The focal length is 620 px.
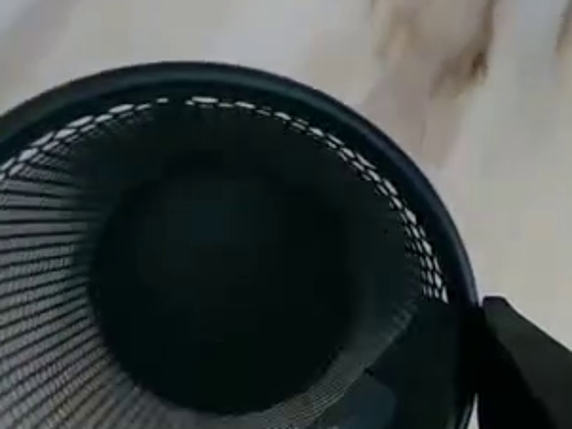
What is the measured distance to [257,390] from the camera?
0.15m

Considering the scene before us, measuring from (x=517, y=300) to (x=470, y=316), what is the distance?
5.59 inches

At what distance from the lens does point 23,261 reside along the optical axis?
5.23 inches

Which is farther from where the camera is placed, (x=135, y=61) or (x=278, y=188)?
(x=135, y=61)

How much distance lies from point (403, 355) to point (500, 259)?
160 mm

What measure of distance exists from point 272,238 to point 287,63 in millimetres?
100

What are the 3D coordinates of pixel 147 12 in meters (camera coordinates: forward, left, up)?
(0.224, 0.046, 0.069)

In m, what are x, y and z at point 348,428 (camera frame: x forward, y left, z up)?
(0.062, -0.006, -0.022)

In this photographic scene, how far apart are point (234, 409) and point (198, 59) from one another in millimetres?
125

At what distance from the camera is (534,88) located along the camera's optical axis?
23.8 centimetres

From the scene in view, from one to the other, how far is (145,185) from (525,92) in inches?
6.40

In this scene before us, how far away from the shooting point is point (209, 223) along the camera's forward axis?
0.15 metres

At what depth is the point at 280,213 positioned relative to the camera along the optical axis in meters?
0.15

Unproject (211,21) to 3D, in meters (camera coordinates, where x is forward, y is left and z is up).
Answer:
(0.226, 0.025, 0.068)

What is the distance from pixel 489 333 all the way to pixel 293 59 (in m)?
0.16

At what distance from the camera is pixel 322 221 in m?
0.14

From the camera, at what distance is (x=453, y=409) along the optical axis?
0.216 ft

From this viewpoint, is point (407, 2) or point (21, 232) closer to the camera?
point (21, 232)

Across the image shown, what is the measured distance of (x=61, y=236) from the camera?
0.455 ft

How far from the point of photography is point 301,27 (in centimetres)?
23.0

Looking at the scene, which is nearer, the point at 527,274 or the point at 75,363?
the point at 75,363
